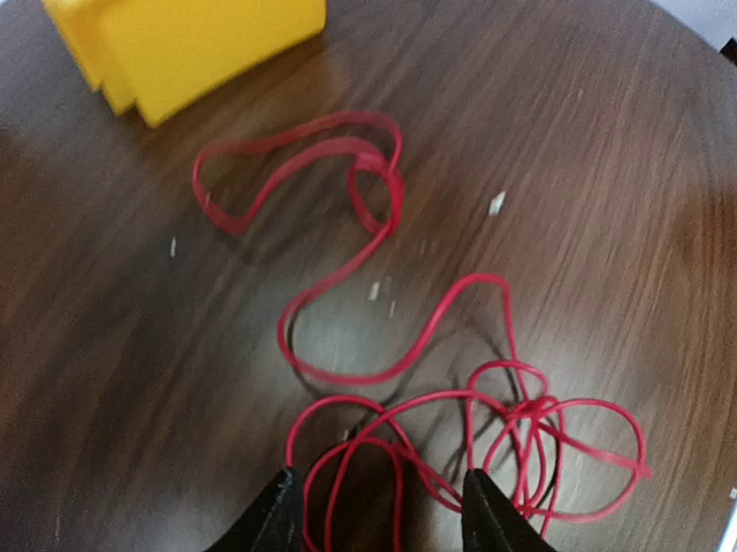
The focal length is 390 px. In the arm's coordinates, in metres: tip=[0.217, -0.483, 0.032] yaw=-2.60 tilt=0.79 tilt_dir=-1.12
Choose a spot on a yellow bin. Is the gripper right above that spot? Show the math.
Yellow bin: at (154, 54)
Going straight down, the gripper lands at: (377, 479)
Offset right in the image ≈ -0.091 m
Offset up in the image ≈ 0.141 m
Image right, in the arm's axes = (cos(yaw), sin(yaw)) = (cos(-2.60), sin(-2.60)) = (-0.857, -0.516)
Image up, in the arm's axes = (-sin(yaw), cos(yaw)) = (0.516, -0.857)
Move = offset right * image right + offset up * image up = -0.091 * (-0.857, -0.516) + 0.141 * (0.516, -0.857) = (0.151, -0.074) m
Goal = tip + move = (0.217, -0.483) + (0.151, -0.074) = (0.368, -0.557) m
Distance to move = sqrt(0.151^2 + (-0.074)^2) = 0.168 m
Lined up (within 0.02 m)? 0.168 >= 0.02, so no
